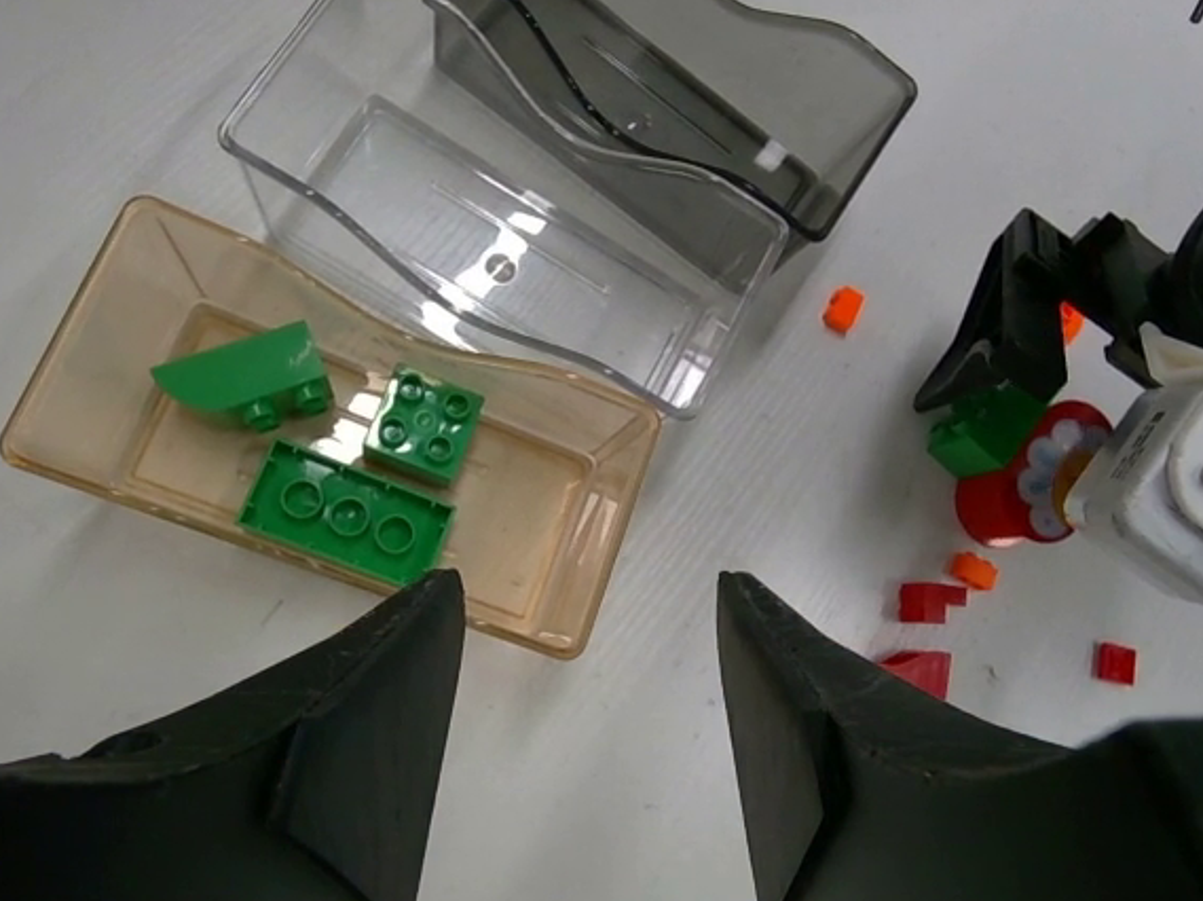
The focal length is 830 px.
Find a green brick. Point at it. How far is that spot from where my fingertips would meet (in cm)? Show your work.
Where the fingertips would meet: pixel (584, 590), depth ≈ 14.9 cm
Green brick: pixel (341, 515), depth ≈ 27.5 cm
Forward = object depth - fingertip depth = 27.5 - 14.9 = 12.6 cm
Right of the fingertips ≈ -8.6 cm
Down from the fingertips ≈ -1.1 cm
Distance = sqrt(forward^2 + right^2 + down^2) = sqrt(12.6^2 + (-8.6)^2 + (-1.1)^2) = 15.3 cm
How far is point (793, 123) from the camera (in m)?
0.337
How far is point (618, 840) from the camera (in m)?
0.293
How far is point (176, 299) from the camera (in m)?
0.262
